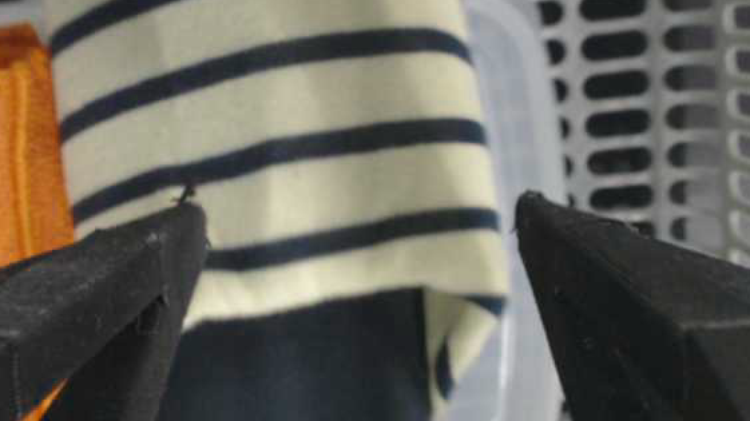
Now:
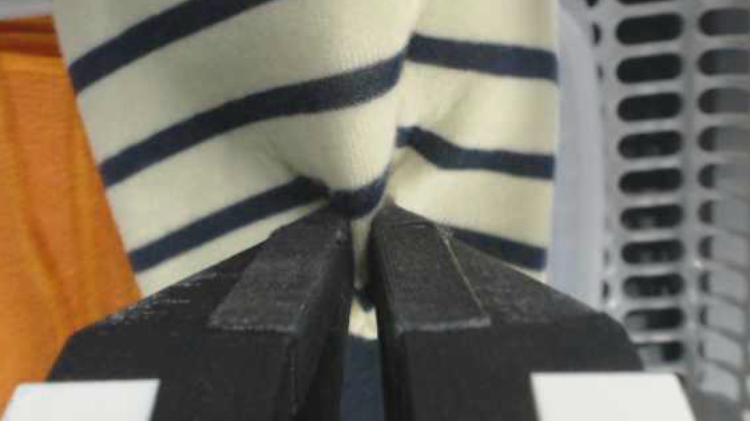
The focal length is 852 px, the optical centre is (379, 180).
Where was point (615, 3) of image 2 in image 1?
[579, 20]
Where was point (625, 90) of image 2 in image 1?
[590, 106]
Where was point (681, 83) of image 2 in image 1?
[646, 100]
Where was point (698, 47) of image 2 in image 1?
[662, 64]
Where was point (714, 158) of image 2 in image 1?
[682, 174]
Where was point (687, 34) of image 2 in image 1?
[651, 51]
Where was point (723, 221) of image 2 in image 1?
[693, 237]
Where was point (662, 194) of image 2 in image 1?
[631, 211]
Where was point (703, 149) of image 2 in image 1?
[671, 165]
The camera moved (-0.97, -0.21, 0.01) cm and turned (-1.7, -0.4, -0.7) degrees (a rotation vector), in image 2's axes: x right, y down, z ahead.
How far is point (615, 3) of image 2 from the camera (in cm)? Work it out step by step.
Same point in image 1: (579, 20)
Lens distortion: small
Without the rotation = (579, 20) rotated by (1.7, 0.4, 0.7) degrees = (589, -4)
Disparity in x = 589 - 615 = -26 px
Pixels from centre = 589 - 379 = 210 px
Depth = (focal length * move right - pixels from centre * move ahead) / disparity = (852 * (-0.97) - 210 * 0.01) / (-26) = (-826.44 - 2.1) / (-26) = -828.54 / (-26) = 31.9 cm
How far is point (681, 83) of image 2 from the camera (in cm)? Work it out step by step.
Same point in image 1: (646, 100)
Lens distortion: small
Without the rotation = (646, 100) rotated by (1.7, 0.4, 0.7) degrees = (655, 78)
Disparity in x = 655 - 681 = -26 px
Pixels from centre = 655 - 379 = 276 px
Depth = (focal length * move right - pixels from centre * move ahead) / disparity = (852 * (-0.97) - 276 * 0.01) / (-26) = (-826.44 - 2.76) / (-26) = -829.2 / (-26) = 31.9 cm
